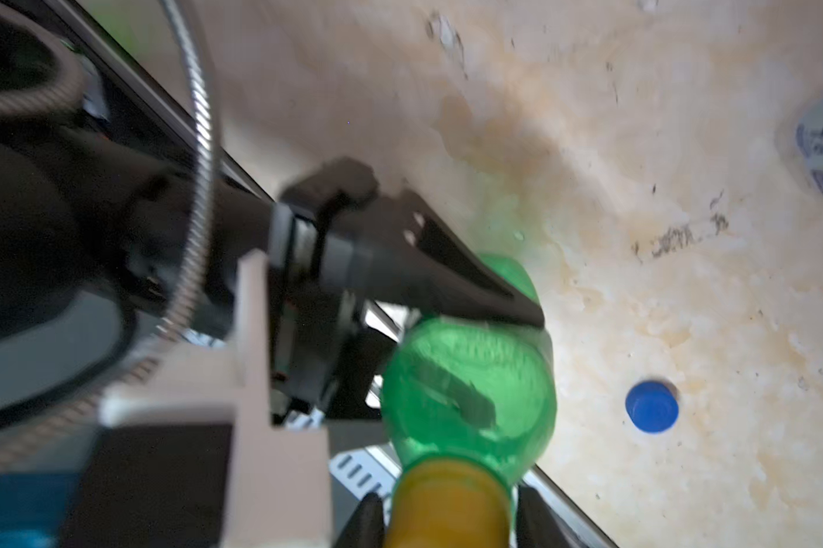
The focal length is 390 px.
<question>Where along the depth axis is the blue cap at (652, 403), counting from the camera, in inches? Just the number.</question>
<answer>10.7</answer>
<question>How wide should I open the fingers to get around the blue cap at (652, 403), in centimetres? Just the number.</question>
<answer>3.2</answer>
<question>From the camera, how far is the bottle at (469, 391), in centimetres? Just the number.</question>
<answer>12.6</answer>
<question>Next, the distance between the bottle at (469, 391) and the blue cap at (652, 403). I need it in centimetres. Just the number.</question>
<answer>20.1</answer>
